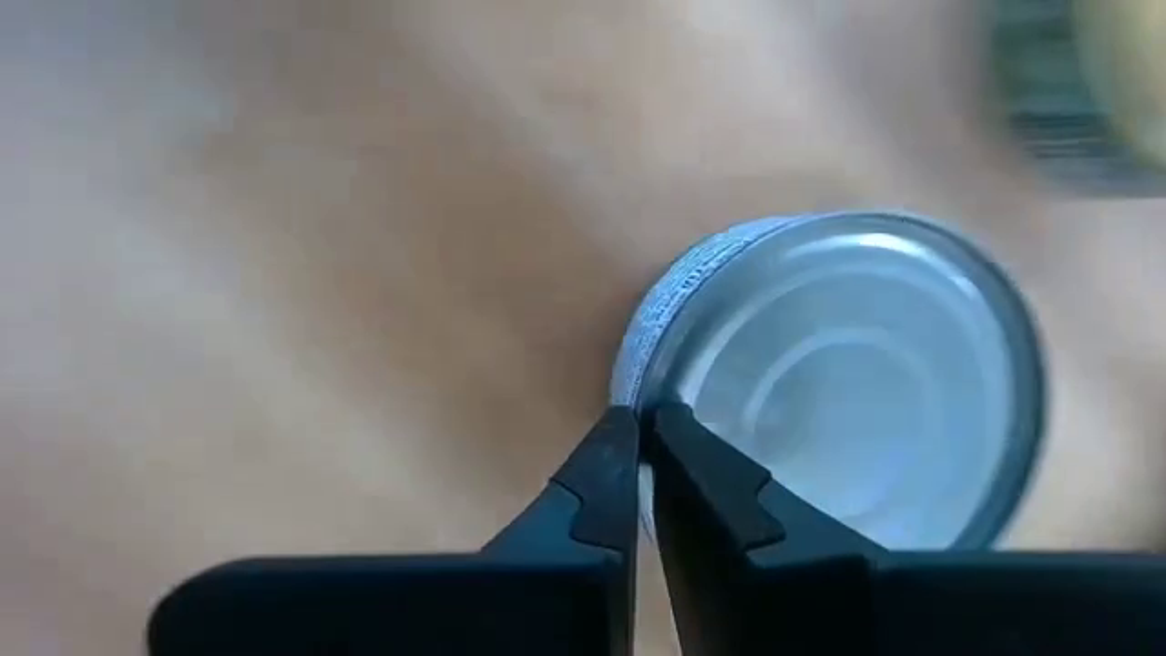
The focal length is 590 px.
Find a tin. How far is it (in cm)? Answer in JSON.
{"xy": [831, 327], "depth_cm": 12.0}
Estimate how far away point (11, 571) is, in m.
0.117
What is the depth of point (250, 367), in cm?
11.7
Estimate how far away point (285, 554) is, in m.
0.126
